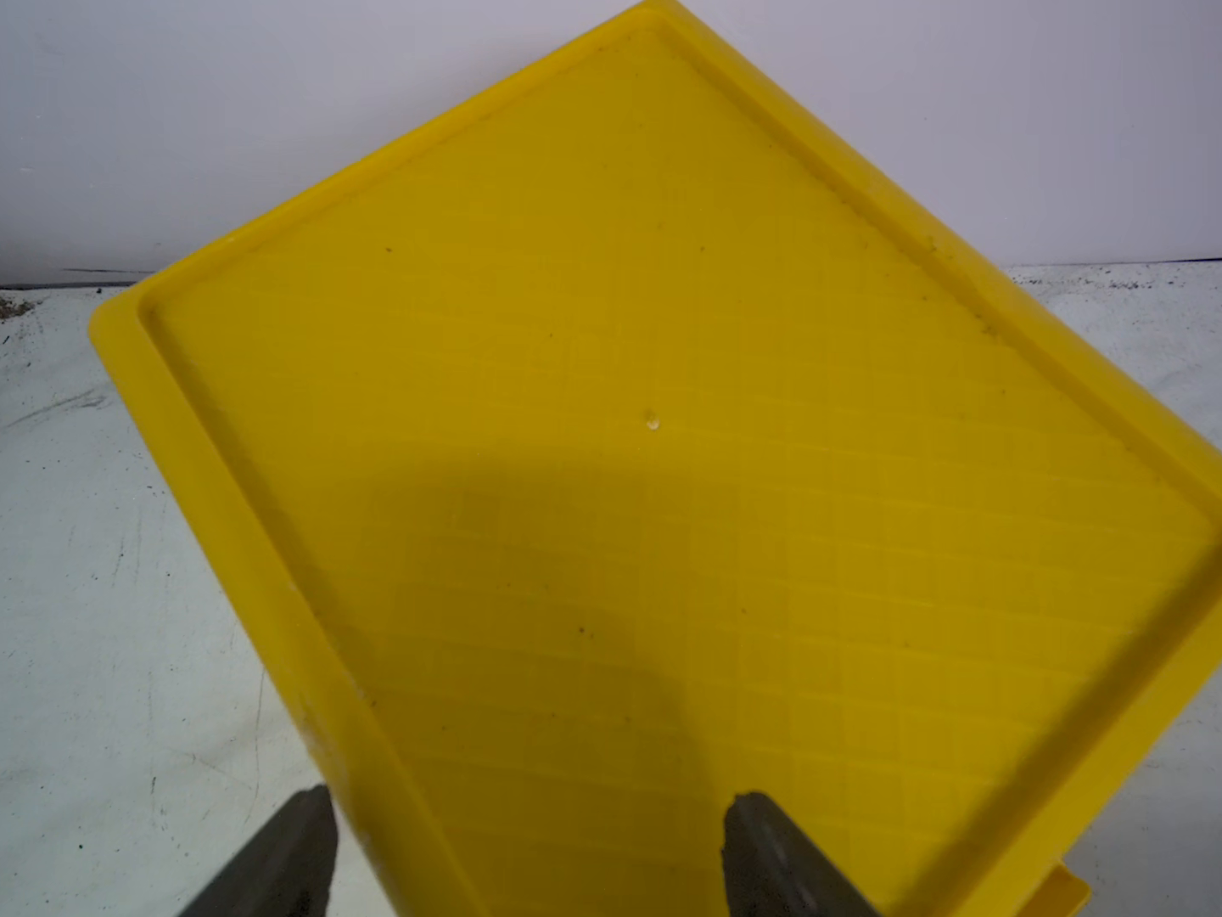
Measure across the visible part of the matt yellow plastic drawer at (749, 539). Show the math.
Physical size ≈ 18.3 cm
Opposite edges: (327, 775), (1091, 349)
Size in pixels = sqrt((1091 - 327)^2 + (775 - 349)^2) = 875 px
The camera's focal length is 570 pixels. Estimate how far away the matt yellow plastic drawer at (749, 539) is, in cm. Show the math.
Depth = focal length * physical size / size in pixels = 570 * 18.3 / 875 = 11.9 cm
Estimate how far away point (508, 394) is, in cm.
12.9
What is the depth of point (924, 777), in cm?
10.4
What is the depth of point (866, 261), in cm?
14.0
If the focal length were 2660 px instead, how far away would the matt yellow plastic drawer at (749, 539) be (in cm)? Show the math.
Depth = focal length * physical size / size in pixels = 2660 * 18.3 / 875 = 55.6 cm
